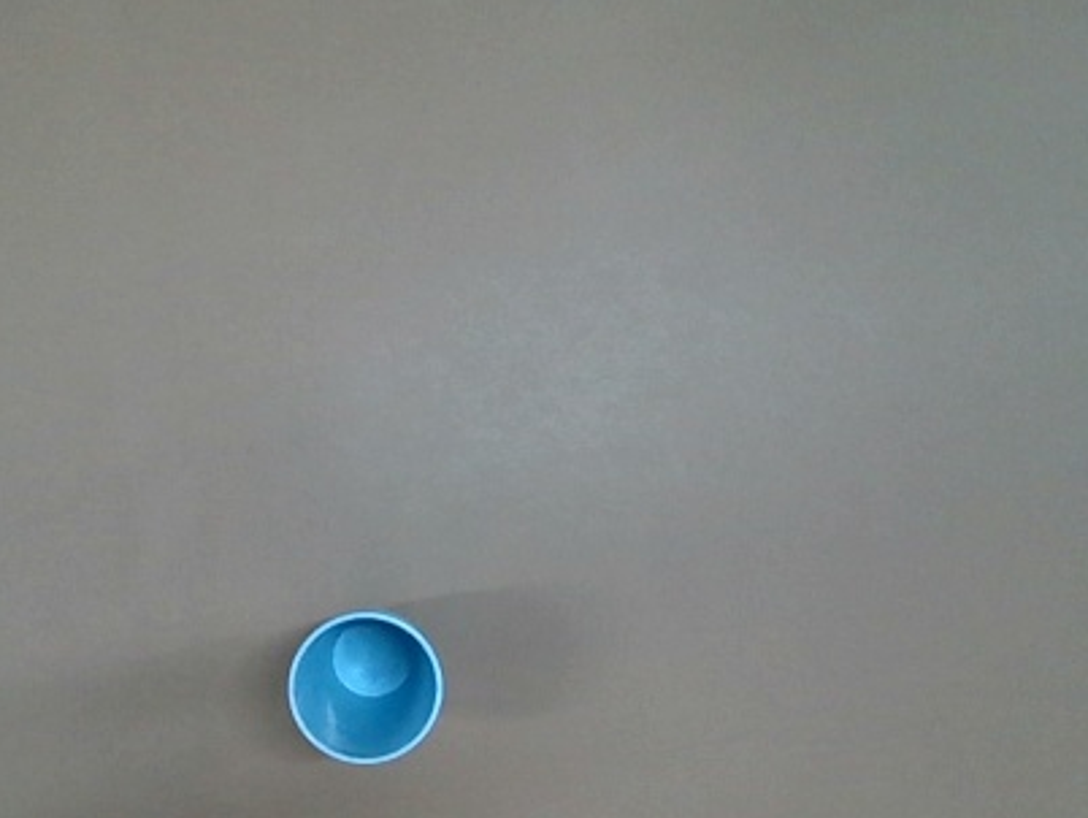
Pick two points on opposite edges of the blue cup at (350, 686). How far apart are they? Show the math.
True size ≈ 8.7 cm
Endpoints: (290, 686), (442, 686)
Size in the image = 442 - 290 = 152 px
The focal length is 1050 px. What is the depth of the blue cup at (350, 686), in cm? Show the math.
Distance = focal length · true size / size in the image = 1050 · 8.7 / 152 = 60.1 cm
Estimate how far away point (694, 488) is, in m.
0.627
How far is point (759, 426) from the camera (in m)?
0.624
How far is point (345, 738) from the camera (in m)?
0.595
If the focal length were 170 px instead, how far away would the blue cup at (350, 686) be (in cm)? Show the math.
Distance = focal length · true size / size in the image = 170 · 8.7 / 152 = 9.7 cm
